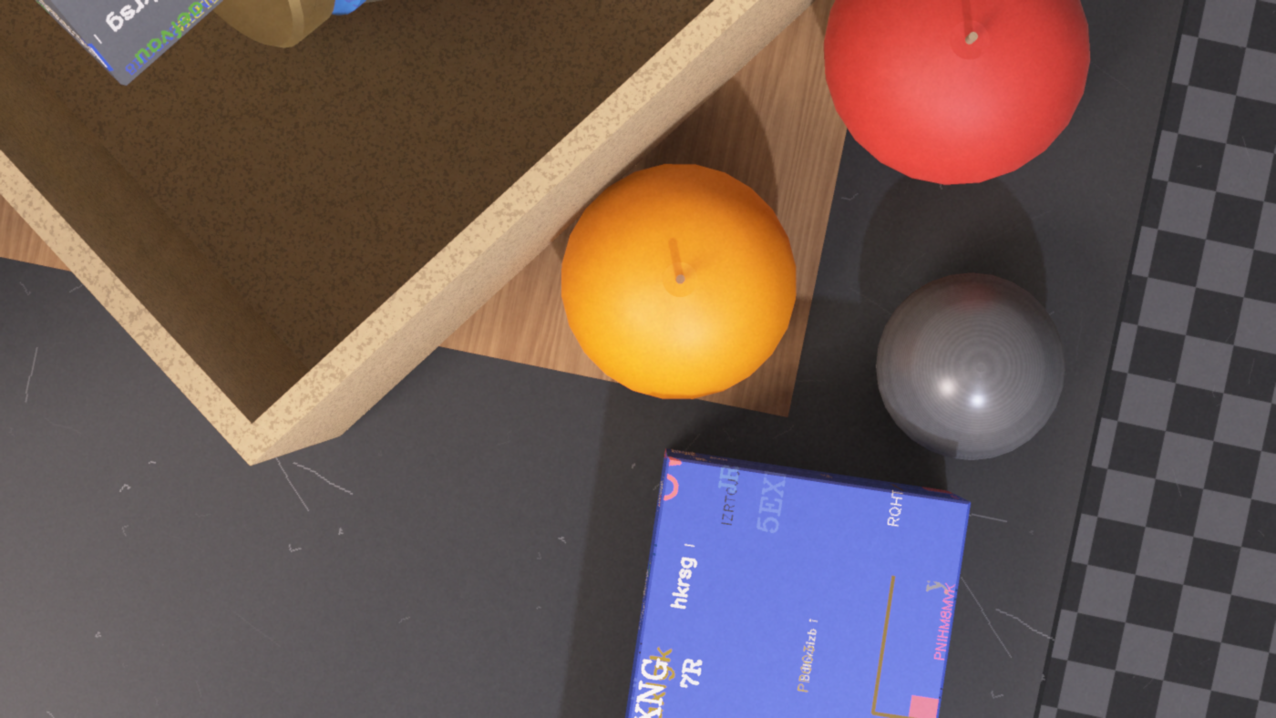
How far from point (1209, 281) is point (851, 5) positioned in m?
0.752

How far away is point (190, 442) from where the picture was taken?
946 mm

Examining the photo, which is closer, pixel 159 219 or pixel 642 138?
pixel 642 138

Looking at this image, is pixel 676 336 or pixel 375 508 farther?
pixel 375 508

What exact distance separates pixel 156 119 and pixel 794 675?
0.263 meters

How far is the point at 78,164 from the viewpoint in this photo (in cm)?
84.2

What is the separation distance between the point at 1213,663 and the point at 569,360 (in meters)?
0.750

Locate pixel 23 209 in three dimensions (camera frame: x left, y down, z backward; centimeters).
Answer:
(14.7, -3.6, -72.4)

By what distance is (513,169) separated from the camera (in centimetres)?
94.1

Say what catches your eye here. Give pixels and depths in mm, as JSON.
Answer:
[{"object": "ball", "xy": [971, 366], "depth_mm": 889}]

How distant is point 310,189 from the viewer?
0.941 m

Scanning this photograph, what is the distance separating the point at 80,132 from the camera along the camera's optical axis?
913 millimetres

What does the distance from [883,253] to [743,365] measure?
7.6cm

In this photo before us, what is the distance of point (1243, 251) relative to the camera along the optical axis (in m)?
1.599

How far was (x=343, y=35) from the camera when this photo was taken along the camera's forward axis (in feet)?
3.086

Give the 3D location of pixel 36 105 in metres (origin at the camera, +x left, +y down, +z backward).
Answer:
(0.172, -0.073, -0.867)

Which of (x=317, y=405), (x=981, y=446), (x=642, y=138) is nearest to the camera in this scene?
(x=317, y=405)

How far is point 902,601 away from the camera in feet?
2.888
